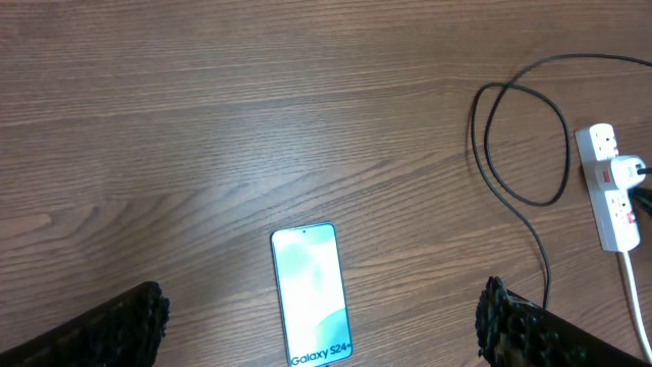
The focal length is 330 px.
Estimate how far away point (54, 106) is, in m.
0.325
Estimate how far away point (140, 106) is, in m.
0.348
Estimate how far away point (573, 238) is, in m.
0.524
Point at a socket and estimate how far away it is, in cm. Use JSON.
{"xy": [616, 224], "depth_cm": 52.3}
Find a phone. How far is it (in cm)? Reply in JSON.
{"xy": [304, 246], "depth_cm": 37.9}
